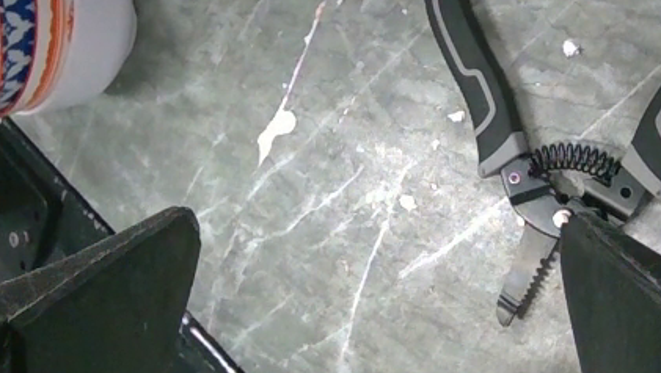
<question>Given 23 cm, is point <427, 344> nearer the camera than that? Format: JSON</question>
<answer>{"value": false}</answer>
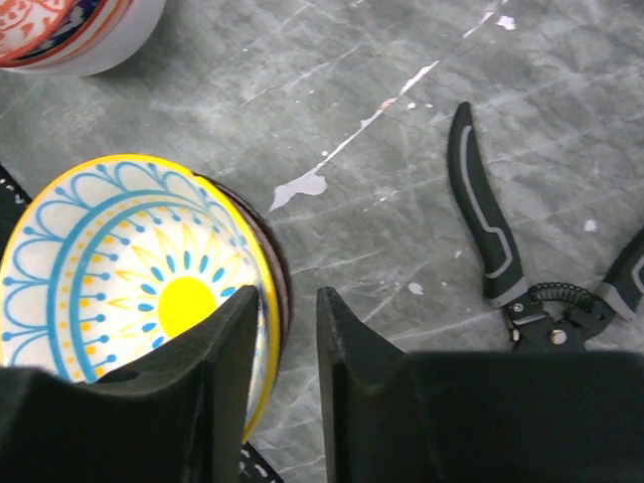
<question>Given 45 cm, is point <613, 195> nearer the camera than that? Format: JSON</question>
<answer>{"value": true}</answer>
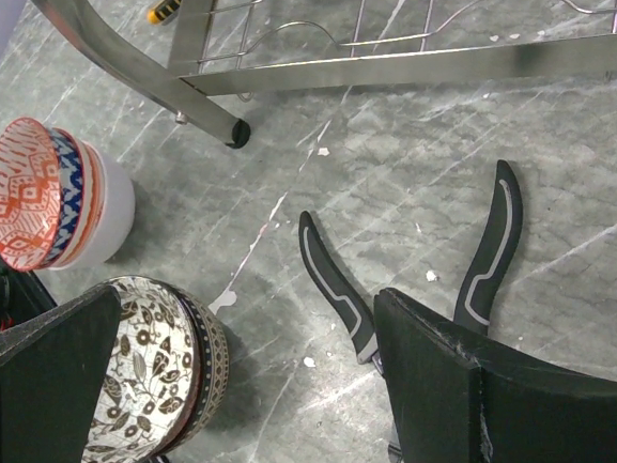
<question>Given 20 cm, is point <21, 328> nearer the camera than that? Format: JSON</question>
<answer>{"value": true}</answer>
